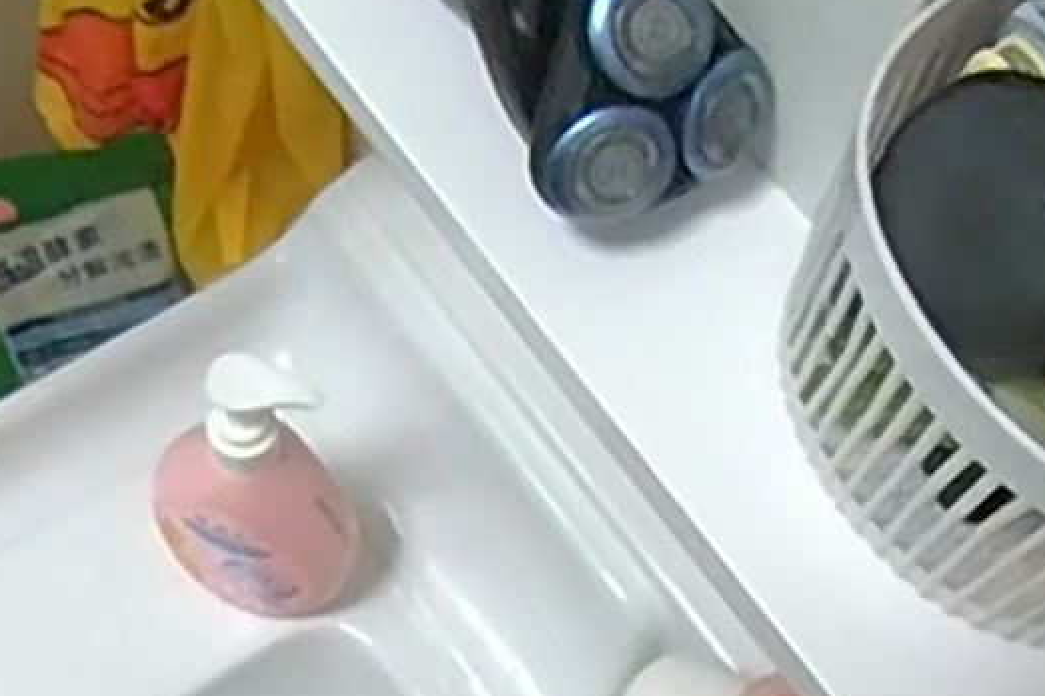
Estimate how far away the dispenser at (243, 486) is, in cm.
61.1
